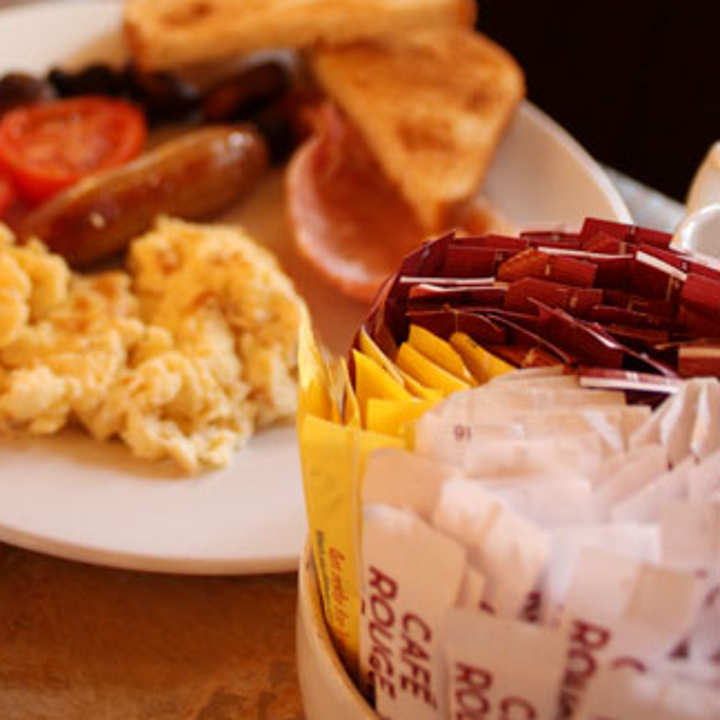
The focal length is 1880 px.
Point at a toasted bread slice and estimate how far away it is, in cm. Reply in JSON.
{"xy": [272, 7], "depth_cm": 80.2}
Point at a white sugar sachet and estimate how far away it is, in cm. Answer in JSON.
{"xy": [407, 623], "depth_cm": 39.0}
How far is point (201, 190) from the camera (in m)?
0.668
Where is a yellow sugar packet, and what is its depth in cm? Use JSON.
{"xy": [334, 494], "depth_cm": 40.0}
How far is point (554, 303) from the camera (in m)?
0.425
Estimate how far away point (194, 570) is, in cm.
50.0
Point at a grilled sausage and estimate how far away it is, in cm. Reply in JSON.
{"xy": [150, 192], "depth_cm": 65.7}
